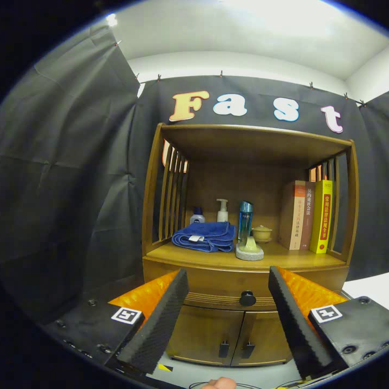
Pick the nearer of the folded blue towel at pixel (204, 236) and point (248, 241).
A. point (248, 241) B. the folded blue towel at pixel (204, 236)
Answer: A
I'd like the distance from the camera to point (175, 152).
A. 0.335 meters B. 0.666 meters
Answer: B
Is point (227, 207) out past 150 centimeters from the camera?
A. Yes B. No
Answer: B
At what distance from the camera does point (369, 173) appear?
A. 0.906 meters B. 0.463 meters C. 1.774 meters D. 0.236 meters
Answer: A
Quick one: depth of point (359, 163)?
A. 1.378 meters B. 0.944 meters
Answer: B
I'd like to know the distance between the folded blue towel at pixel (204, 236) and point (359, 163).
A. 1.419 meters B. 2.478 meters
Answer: A
